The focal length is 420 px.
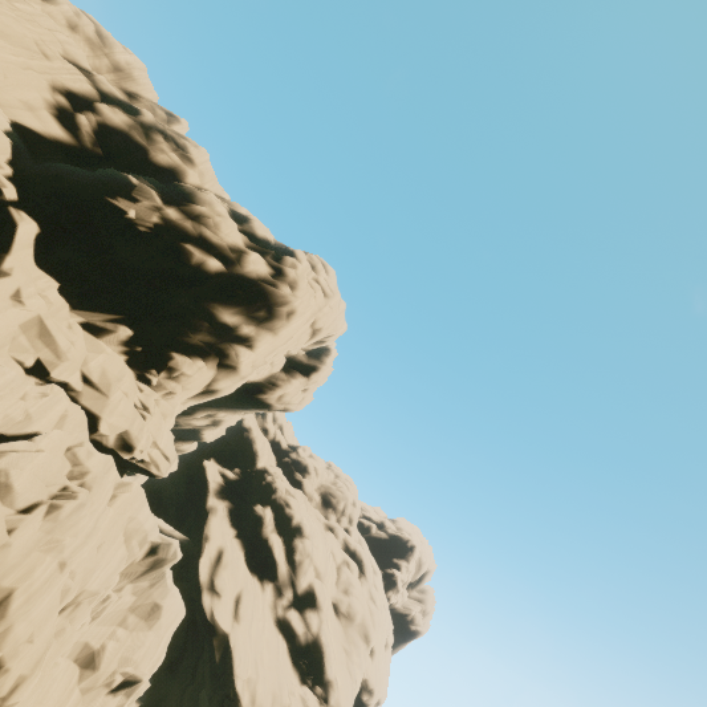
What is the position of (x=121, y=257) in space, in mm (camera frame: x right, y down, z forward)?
(-10964, -4463, 20323)

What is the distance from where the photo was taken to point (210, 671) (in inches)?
975

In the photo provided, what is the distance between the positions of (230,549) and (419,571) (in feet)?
156

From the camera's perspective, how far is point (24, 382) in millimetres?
13999

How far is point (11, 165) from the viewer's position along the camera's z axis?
17553mm

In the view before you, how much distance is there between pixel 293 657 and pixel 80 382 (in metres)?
25.1

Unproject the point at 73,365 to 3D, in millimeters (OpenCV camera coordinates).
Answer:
(-10672, 480, 16333)

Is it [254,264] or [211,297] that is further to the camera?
[254,264]

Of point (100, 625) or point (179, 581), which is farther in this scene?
point (179, 581)

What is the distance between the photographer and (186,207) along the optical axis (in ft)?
73.5

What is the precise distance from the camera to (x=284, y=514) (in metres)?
39.3

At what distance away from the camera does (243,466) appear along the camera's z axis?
147 feet

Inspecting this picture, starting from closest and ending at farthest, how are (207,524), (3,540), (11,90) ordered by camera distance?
(3,540), (11,90), (207,524)

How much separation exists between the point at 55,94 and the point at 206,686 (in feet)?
116

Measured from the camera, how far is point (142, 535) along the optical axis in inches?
683

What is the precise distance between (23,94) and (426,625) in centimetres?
7917

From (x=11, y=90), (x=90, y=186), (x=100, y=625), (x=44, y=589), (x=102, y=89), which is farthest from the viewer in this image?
(x=102, y=89)

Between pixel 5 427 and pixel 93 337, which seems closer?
pixel 5 427

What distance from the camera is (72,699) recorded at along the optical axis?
1675cm

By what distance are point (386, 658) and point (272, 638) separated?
62.3 feet

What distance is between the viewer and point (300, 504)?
42.2 meters

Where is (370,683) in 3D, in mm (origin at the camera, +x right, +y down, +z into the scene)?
(1423, 28785, 36125)

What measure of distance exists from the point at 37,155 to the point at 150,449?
50.0 feet
